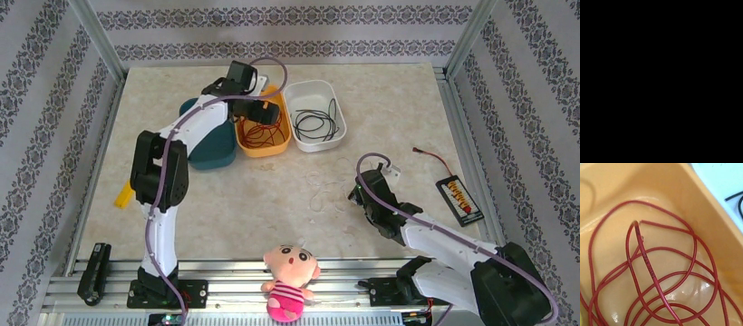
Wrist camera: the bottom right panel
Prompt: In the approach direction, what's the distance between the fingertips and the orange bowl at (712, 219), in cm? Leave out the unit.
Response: 8.0

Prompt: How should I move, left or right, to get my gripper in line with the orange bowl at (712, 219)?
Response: right

